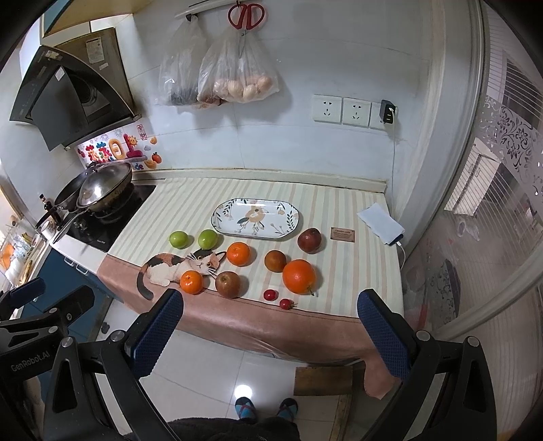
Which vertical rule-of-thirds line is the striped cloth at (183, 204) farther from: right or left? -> Right.
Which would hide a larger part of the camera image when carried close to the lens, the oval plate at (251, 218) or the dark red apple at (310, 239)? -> The oval plate.
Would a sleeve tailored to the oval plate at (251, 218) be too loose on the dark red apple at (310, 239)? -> Yes.
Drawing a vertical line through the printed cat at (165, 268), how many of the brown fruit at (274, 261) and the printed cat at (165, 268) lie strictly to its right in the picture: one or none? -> One.
